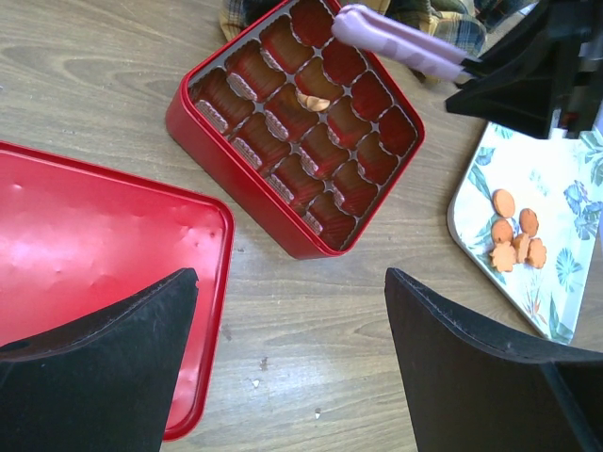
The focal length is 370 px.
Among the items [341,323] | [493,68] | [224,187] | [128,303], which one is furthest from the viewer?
[341,323]

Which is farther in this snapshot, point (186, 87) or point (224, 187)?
point (224, 187)

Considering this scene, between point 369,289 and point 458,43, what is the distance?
0.306 metres

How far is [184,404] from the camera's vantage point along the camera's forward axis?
0.919 ft

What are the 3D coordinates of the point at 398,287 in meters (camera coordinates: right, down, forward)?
(0.034, 0.020, 0.131)

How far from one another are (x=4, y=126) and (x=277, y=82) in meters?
0.203

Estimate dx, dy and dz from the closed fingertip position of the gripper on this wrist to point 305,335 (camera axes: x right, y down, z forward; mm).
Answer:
(8, 79, 192)

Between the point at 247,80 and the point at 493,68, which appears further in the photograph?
the point at 247,80

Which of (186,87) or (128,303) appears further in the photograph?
(186,87)

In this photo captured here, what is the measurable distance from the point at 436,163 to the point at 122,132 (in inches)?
14.22

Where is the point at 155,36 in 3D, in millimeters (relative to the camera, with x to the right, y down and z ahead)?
(-126, -165, 310)

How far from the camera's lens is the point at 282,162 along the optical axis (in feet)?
1.027

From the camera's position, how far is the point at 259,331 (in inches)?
12.58

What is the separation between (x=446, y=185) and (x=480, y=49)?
180 millimetres

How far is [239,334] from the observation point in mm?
311

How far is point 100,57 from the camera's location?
28.5 cm

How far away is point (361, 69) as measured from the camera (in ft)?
1.182

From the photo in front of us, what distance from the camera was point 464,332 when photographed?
8.2cm

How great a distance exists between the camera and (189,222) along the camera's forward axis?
0.991 feet

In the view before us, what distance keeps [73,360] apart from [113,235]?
22.3 centimetres

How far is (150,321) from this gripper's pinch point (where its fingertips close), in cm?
5.7

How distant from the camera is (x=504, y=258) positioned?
1.582ft

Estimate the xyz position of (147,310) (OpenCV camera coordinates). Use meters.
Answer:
(-0.045, 0.023, 0.106)

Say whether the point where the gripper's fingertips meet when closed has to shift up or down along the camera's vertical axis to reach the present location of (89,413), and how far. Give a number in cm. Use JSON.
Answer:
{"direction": "down", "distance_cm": 2.1}

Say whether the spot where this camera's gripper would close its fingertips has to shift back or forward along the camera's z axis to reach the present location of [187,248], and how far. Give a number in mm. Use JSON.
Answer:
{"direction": "forward", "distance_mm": 150}

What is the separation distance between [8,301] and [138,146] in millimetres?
139

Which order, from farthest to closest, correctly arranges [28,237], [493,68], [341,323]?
[341,323] → [493,68] → [28,237]
